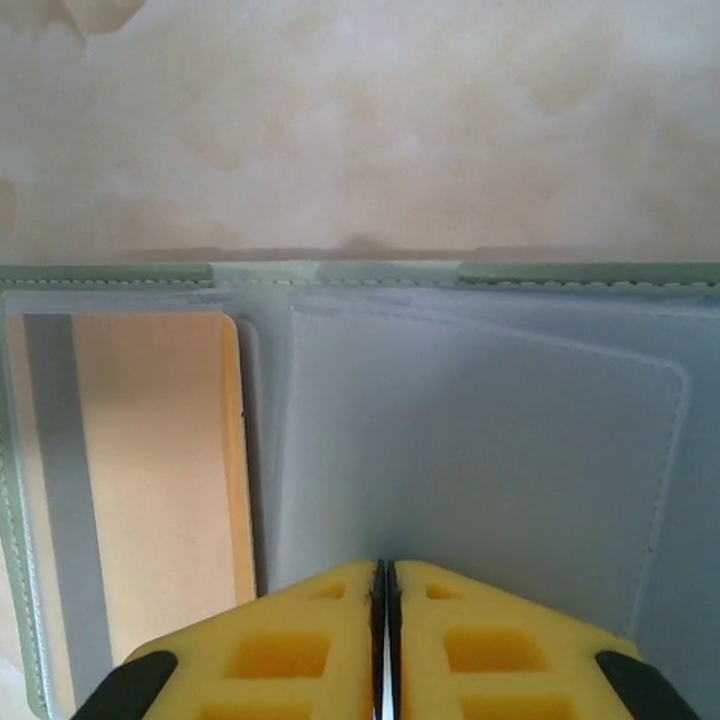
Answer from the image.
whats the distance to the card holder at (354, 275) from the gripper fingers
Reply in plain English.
0.050 m, roughly.
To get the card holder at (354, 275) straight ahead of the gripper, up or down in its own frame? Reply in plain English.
It's up in the gripper's frame.
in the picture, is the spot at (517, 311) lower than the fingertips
No.
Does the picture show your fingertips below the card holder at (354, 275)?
Yes.
